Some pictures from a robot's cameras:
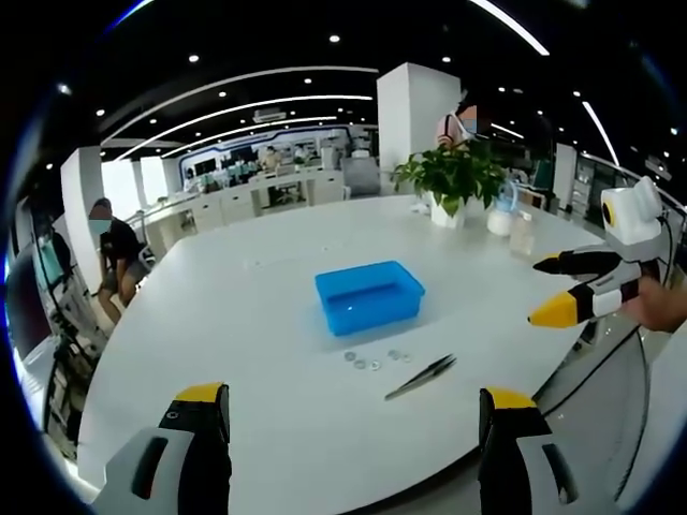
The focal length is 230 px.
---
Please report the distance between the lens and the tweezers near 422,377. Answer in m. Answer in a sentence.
That's 0.287m.
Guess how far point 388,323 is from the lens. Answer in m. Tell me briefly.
0.383m or so.
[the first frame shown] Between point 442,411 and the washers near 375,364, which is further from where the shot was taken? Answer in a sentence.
The washers near 375,364 are further away.
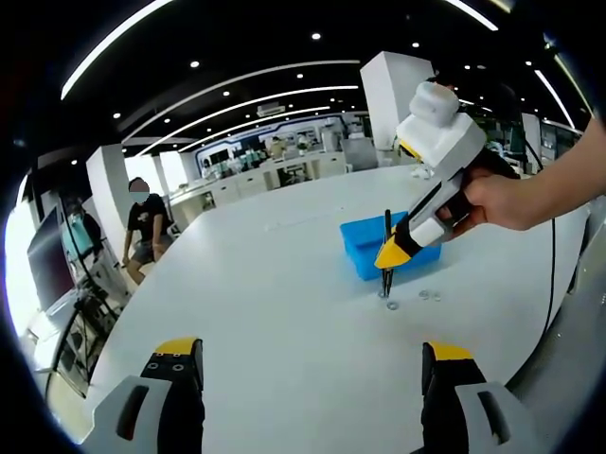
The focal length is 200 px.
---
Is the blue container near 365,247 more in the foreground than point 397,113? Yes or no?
yes
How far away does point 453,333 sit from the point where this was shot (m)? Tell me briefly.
Somewhere near 0.188m.
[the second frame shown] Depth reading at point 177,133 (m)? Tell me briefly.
Estimated at 3.649m.
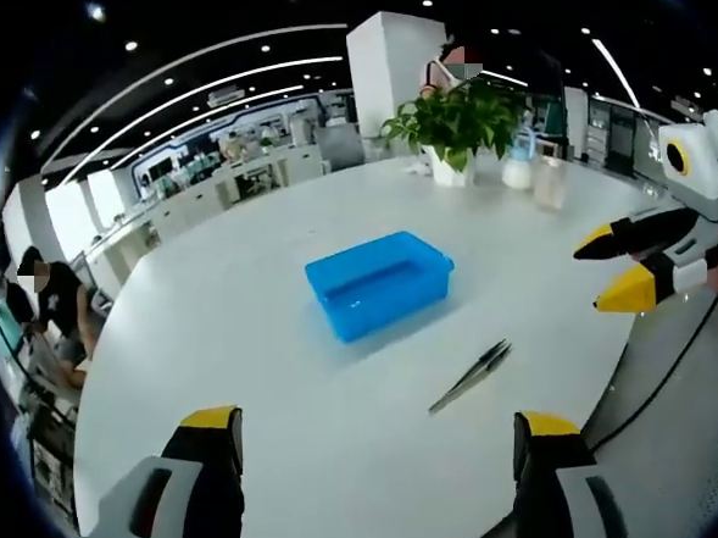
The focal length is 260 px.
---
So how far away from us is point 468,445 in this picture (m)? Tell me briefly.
0.172m.
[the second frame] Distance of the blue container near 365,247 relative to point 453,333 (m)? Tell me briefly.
0.241m
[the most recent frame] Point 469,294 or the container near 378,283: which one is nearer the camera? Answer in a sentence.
The closer one is point 469,294.
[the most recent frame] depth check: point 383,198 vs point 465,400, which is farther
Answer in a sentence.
I'd go with point 383,198.
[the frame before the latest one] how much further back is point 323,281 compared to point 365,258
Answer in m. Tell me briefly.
0.048m, approximately.
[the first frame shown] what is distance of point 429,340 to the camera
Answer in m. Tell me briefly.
Around 0.344m.
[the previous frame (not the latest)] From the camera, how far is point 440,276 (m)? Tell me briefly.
Approximately 0.277m.
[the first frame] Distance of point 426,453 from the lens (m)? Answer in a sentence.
Its depth is about 0.192m.
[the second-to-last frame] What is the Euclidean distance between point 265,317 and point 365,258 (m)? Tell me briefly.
About 0.175m, straight-line.
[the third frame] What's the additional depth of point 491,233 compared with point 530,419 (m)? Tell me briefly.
Just about 0.387m.
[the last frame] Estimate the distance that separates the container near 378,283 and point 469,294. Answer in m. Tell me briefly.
roughly 0.135m
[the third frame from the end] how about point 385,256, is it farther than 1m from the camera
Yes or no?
no
